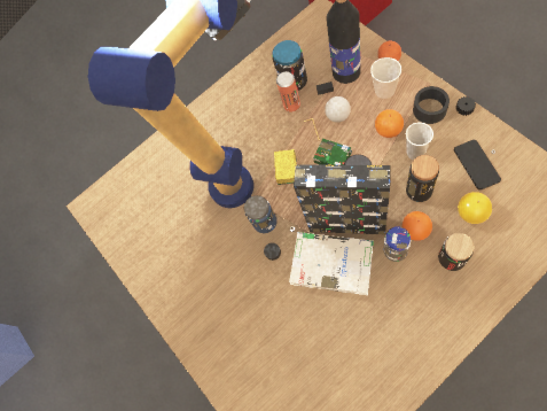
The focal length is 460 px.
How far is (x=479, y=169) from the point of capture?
1.226m

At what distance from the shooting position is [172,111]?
88.0 centimetres

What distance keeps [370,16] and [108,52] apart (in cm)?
213.8

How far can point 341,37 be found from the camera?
1228 mm

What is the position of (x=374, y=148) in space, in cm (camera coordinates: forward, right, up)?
(131.4, 29.0, 16.3)

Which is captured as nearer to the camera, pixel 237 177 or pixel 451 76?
pixel 237 177

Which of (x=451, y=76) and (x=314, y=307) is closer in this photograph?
(x=314, y=307)

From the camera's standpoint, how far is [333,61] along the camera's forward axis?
4.423 ft

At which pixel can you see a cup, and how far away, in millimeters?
[385, 72], 1352 millimeters

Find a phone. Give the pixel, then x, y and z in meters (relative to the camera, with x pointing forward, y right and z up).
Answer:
[477,164], at (1.232, 0.553, 0.110)

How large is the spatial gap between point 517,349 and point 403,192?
108.0cm

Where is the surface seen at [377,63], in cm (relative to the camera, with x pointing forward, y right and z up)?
(131.5, 30.0, 40.7)

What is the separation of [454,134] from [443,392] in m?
1.123

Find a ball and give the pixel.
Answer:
[337, 109]

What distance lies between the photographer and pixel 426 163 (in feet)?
3.640

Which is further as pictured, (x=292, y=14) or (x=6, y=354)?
(x=292, y=14)

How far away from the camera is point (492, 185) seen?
1.210 m

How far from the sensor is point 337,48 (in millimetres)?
1276

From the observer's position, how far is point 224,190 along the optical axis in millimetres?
1277

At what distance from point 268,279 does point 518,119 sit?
168.3cm
